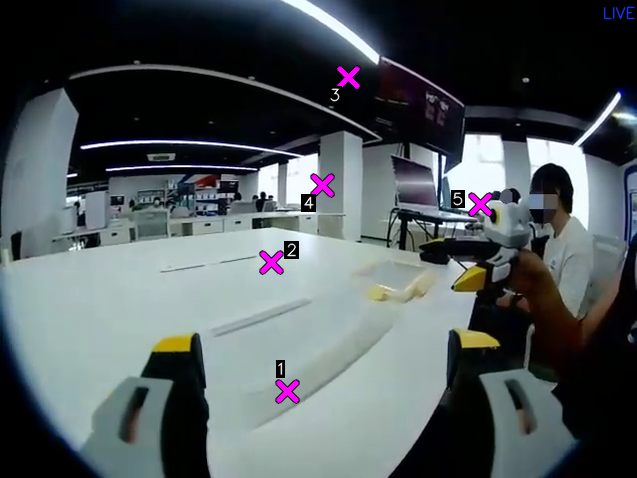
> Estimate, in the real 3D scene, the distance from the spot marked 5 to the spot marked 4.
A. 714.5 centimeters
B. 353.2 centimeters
B
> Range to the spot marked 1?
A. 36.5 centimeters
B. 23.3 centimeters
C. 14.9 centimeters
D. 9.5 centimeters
C
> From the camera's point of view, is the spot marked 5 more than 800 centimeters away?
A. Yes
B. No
B
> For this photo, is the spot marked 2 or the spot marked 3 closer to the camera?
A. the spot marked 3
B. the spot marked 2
B
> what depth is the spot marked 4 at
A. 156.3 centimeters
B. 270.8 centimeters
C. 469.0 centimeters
C
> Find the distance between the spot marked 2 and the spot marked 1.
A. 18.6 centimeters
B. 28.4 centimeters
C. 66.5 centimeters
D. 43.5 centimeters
D
